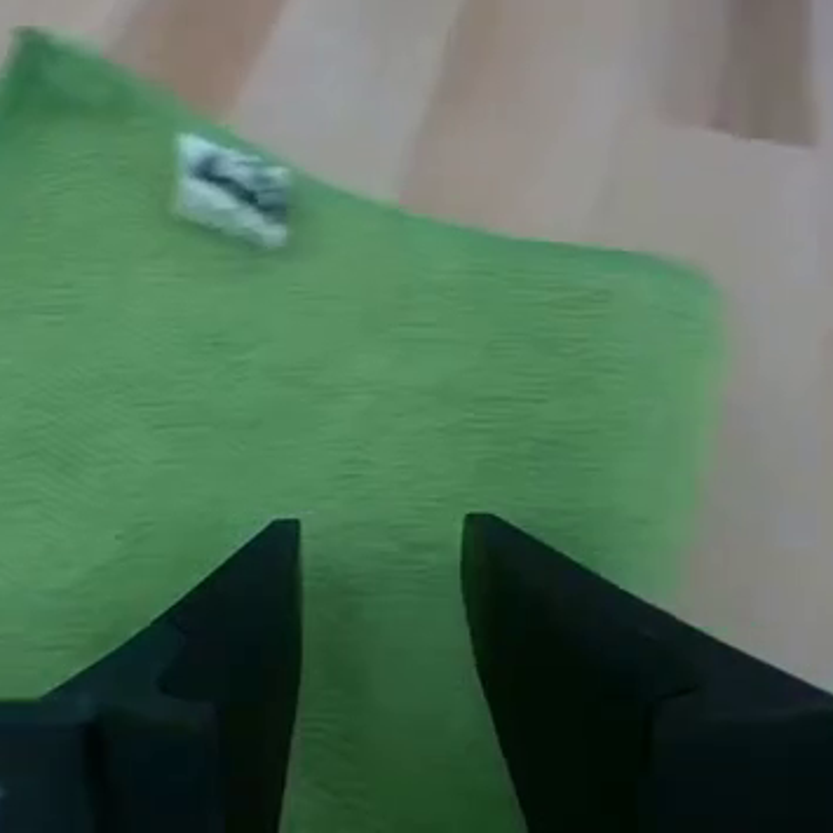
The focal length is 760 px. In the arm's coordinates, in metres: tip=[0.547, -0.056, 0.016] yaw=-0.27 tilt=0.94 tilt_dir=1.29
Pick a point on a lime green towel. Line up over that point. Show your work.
Lime green towel: at (104, 385)
Spot straight below the gripper: (368, 591)
Error right in the image ≈ -0.048 m
Error up in the image ≈ 0.040 m
Image right, in the arm's axes = (cos(yaw), sin(yaw)) = (cos(-0.27), sin(-0.27)) = (0.964, -0.267)
Image up, in the arm's axes = (-sin(yaw), cos(yaw)) = (0.267, 0.964)
Move = error right * image right + error up * image up = -0.048 * (0.964, -0.267) + 0.040 * (0.267, 0.964) = (-0.036, 0.051) m
New position = tip + move = (0.547, -0.056) + (-0.036, 0.051) = (0.511, -0.005) m
Distance to move = sqrt((-0.036)^2 + 0.051^2) = 0.062 m
Lined up already (within 0.02 m)? 0.062 >= 0.02, so no
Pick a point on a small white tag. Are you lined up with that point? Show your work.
Small white tag: at (231, 184)
Spot straight below the gripper: (368, 591)
Error right in the image ≈ -0.027 m
Error up in the image ≈ 0.082 m
Image right, in the arm's axes = (cos(yaw), sin(yaw)) = (cos(-0.27), sin(-0.27)) = (0.964, -0.267)
Image up, in the arm's axes = (-sin(yaw), cos(yaw)) = (0.267, 0.964)
Move = error right * image right + error up * image up = -0.027 * (0.964, -0.267) + 0.082 * (0.267, 0.964) = (-0.004, 0.086) m
New position = tip + move = (0.547, -0.056) + (-0.004, 0.086) = (0.543, 0.030) m
Distance to move = sqrt((-0.004)^2 + 0.086^2) = 0.086 m
Lined up (within 0.02 m)? 0.086 >= 0.02, so no
